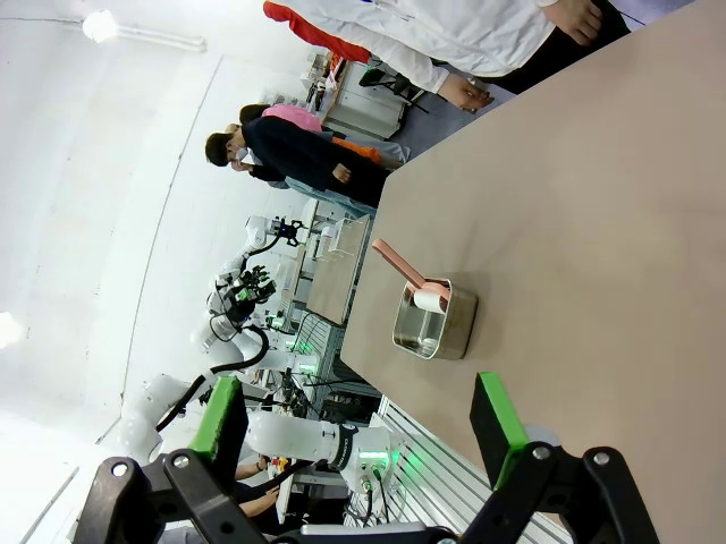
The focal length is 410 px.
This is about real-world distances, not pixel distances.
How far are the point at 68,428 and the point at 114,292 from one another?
1.66 meters

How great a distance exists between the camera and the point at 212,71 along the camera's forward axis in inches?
147.95

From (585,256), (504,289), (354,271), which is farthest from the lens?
(354,271)

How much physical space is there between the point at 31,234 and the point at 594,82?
455.4 centimetres

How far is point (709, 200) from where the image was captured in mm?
275

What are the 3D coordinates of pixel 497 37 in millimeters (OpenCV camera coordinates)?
(265, -478, 698)

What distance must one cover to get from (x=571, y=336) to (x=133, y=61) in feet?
15.20

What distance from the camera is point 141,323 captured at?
3665 millimetres

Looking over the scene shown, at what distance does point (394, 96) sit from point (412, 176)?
317.9 centimetres

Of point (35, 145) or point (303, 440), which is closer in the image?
point (303, 440)

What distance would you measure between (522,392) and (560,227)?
0.21m

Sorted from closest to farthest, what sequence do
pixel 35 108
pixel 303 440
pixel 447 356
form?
pixel 447 356, pixel 303 440, pixel 35 108

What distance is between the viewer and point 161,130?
362.0 cm

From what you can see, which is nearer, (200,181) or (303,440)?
(303,440)

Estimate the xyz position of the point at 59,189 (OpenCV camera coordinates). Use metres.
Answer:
(-3.037, -0.873, 3.254)

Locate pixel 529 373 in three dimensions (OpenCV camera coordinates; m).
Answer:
(0.201, 0.117, 0.468)

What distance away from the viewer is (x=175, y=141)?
3.68 m

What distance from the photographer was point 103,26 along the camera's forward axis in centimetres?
285.0

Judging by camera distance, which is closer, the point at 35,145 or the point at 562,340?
the point at 562,340

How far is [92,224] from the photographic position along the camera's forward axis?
3427mm

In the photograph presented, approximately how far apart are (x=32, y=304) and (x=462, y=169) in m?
4.34

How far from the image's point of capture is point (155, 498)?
0.310 ft

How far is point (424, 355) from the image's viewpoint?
63.0cm
